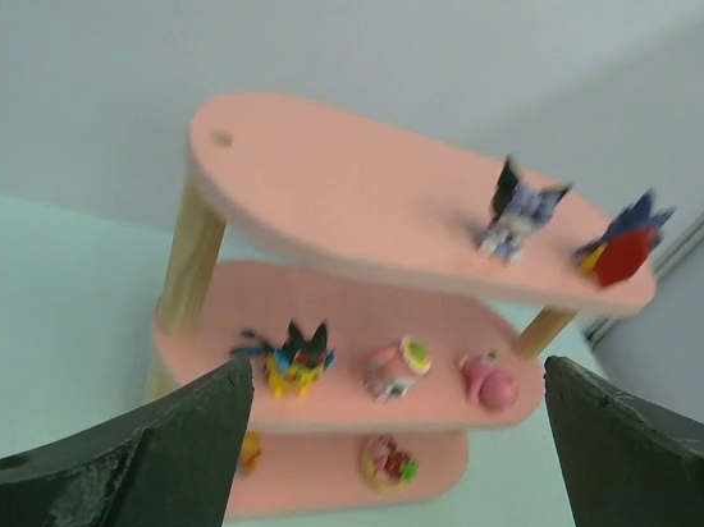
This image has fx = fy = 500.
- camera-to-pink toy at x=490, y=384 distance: 0.457 metres
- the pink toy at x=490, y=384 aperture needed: 0.043 metres
